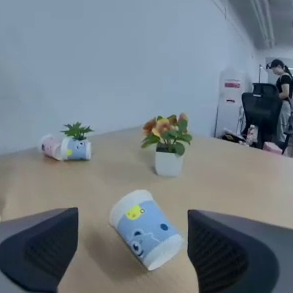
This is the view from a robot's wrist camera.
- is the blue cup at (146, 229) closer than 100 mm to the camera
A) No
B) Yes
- A)
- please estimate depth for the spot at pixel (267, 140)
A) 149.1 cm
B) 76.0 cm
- A)
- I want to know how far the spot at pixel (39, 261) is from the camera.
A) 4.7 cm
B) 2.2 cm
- A)
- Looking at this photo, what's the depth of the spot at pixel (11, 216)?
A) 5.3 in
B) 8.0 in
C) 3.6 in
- B)
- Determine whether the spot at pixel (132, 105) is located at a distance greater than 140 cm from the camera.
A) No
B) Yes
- A)
